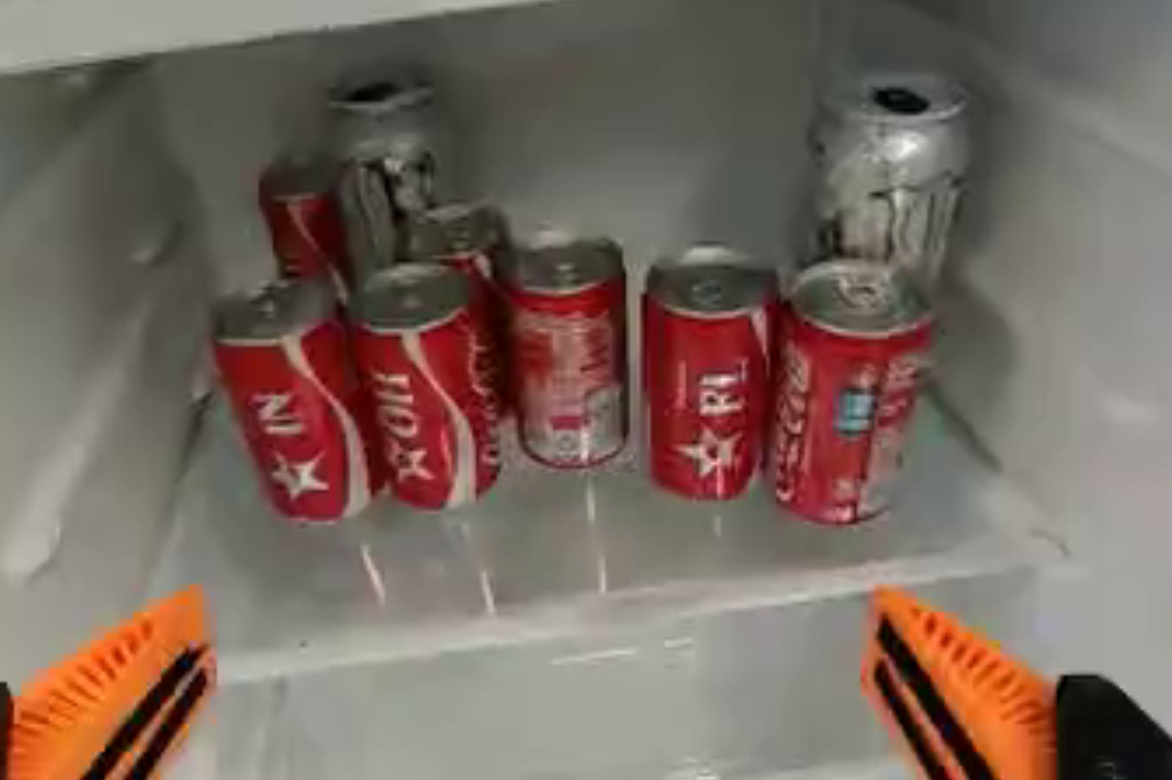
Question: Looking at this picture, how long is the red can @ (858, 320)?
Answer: 10.8 centimeters

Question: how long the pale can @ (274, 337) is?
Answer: 11.0 centimeters

